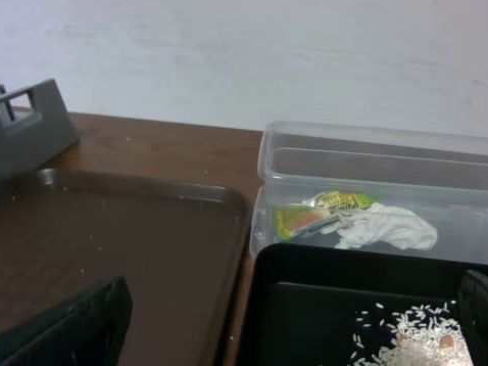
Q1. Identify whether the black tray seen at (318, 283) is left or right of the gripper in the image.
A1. right

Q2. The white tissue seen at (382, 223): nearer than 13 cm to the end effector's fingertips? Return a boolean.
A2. false

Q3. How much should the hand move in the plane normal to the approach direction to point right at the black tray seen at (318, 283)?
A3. right by 2.8 cm, down by 14.7 cm

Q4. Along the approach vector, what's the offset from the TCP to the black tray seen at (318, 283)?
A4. about 17.2 cm

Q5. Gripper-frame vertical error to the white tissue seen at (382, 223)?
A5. down by 10.7 cm

